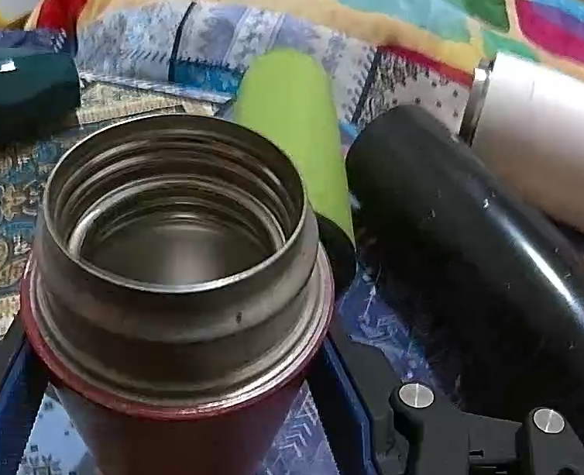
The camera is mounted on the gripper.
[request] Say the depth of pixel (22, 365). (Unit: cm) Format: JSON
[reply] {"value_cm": 8.1}
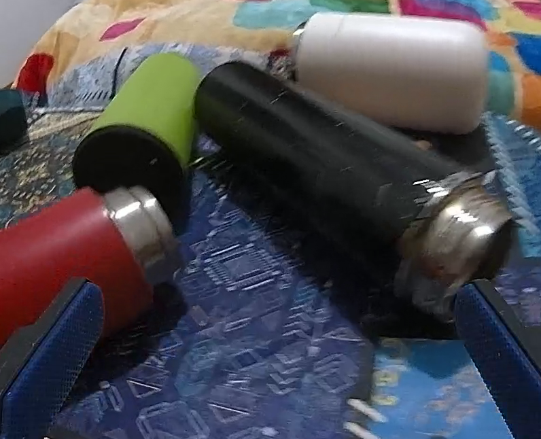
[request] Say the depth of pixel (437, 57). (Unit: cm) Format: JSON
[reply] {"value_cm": 24.2}
